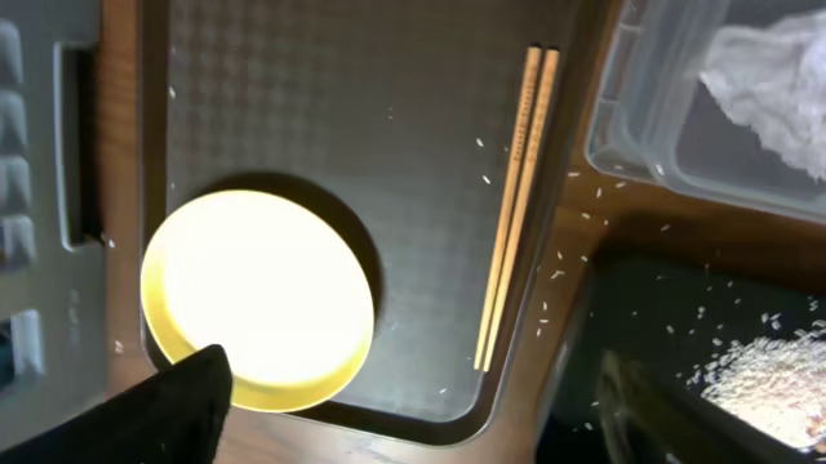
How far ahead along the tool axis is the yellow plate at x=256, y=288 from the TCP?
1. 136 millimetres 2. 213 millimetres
2
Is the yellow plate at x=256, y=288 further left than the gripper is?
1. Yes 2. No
1
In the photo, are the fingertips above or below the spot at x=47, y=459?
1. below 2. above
2
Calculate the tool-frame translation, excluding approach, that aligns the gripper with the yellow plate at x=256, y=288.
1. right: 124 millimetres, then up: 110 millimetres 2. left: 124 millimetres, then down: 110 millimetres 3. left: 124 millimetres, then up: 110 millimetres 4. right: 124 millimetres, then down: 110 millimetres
2
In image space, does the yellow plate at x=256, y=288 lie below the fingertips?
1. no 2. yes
1
